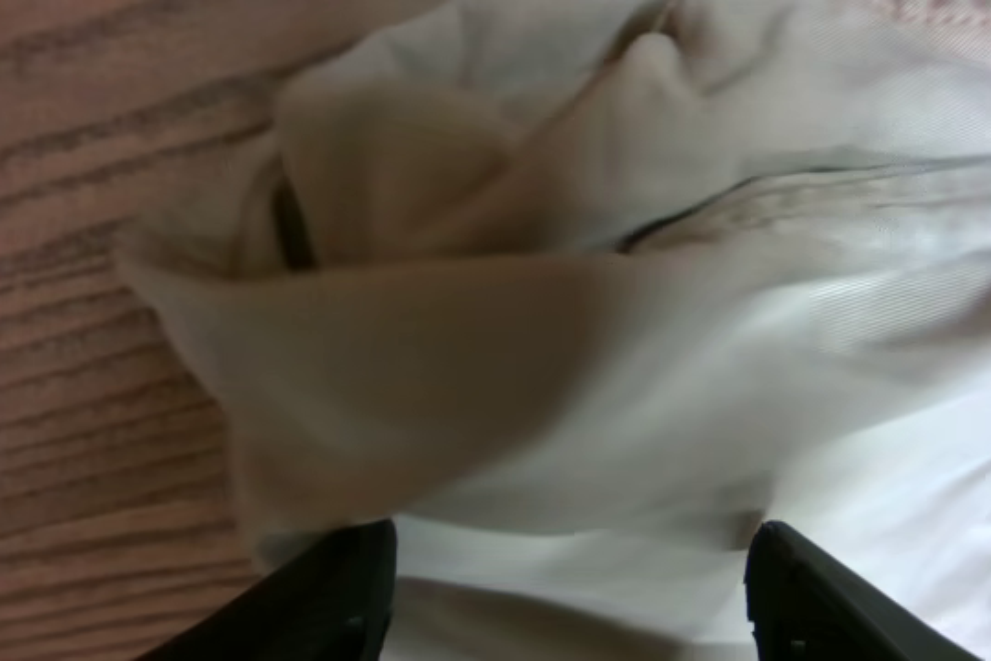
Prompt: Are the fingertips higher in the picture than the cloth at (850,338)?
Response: No.

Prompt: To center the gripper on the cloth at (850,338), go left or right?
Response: From what I can see, right.

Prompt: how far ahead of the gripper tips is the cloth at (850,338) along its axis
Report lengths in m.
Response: Around 0.047 m to go.

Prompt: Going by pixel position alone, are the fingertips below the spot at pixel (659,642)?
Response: No.

